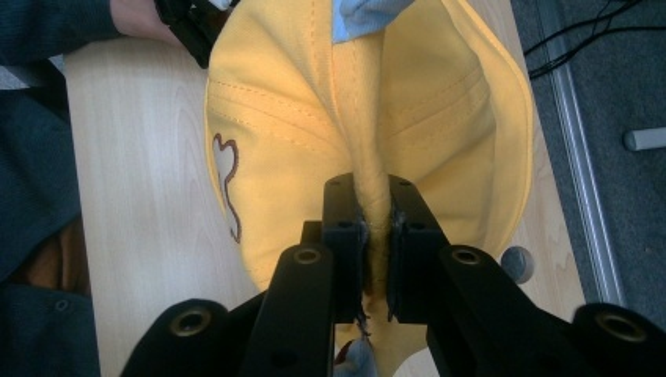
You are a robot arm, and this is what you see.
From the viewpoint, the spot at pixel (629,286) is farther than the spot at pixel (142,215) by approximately 30.4 in.
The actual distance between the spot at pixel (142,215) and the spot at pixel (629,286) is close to 58.9 in.
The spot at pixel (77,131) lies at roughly 15.5 in from the camera.
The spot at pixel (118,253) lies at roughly 15.2 in from the camera.
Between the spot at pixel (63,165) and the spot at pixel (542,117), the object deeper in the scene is the spot at pixel (542,117).
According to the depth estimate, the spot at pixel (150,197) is 15.6 in from the camera.
